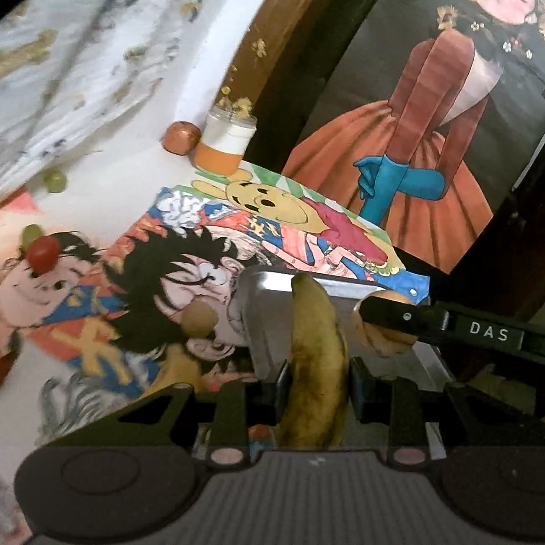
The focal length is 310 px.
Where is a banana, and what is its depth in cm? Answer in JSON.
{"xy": [314, 417], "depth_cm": 11.7}
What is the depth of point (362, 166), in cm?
75.3
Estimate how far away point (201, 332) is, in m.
0.210
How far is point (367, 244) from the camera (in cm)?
51.7
